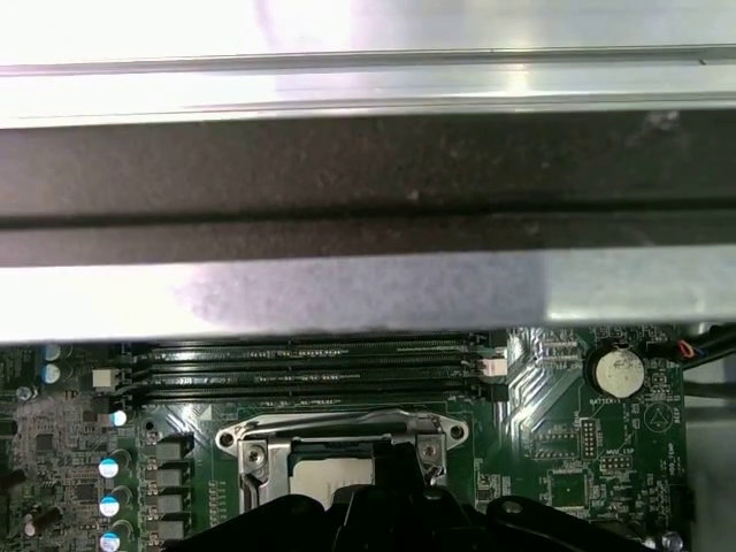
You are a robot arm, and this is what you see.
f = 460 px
(1) Along the viewing direction, how far away is the surface at (225,401)?
(a) 40.0 cm
(b) 86.4 cm
(c) 186.6 cm
(d) 18.5 cm
Solution: (d) 18.5 cm
(2) I want to know how far the bar at (346,420) is from the camera.
(a) 30.3 cm
(b) 18.3 cm
(c) 50.0 cm
Solution: (b) 18.3 cm
(3) Check which of the surface at (92,485) and the surface at (496,104) is farther from the camera.
(a) the surface at (92,485)
(b) the surface at (496,104)
Solution: (b) the surface at (496,104)
(4) What's the distance from my viewpoint to the surface at (611,78)?
(a) 71.1 cm
(b) 21.3 cm
(c) 38.9 cm
Solution: (b) 21.3 cm
(5) Depth reading at the surface at (324,514)?
(a) 10.2 cm
(b) 3.9 cm
(c) 16.6 cm
(d) 6.3 cm
Solution: (a) 10.2 cm
(6) How far is the surface at (497,523) from me, looking through this camera?
(a) 2.4 cm
(b) 6.2 cm
(c) 3.9 cm
(d) 10.0 cm
Solution: (d) 10.0 cm
(7) how about the surface at (524,297), is it farther than 5 cm from the camera
(a) Yes
(b) No
Solution: (b) No
